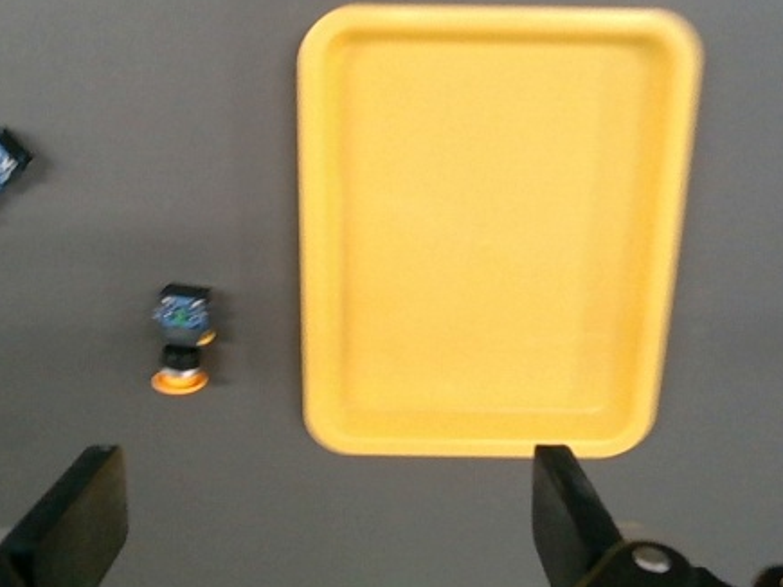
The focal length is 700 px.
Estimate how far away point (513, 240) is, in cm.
52.4
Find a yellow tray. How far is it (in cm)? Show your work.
Pixel: (494, 153)
Endpoints: (496, 455), (500, 7)
Size in pixels = √((500 - 496)² + (455 - 7)²) = 448 px
Actual size ≈ 33.4 cm
Distance = focal length · actual size / size in pixels = 700 · 33.4 / 448 = 52.2 cm
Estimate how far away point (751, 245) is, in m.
0.524
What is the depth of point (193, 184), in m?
0.521
